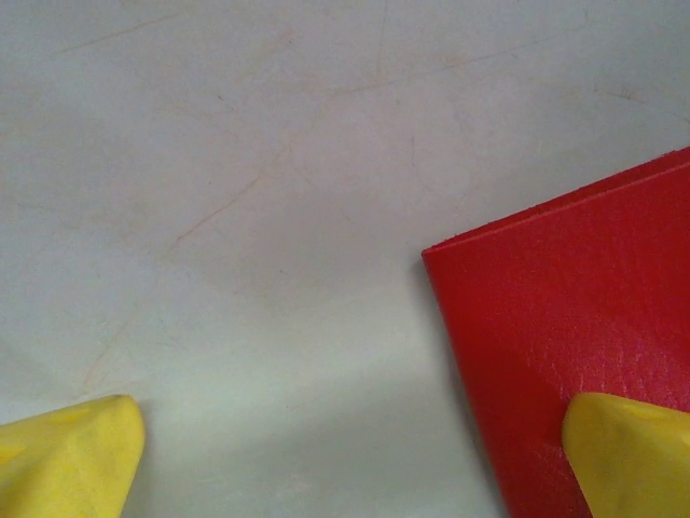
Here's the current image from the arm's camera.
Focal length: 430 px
red card holder position in the image: (560, 313)
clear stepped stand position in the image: not found
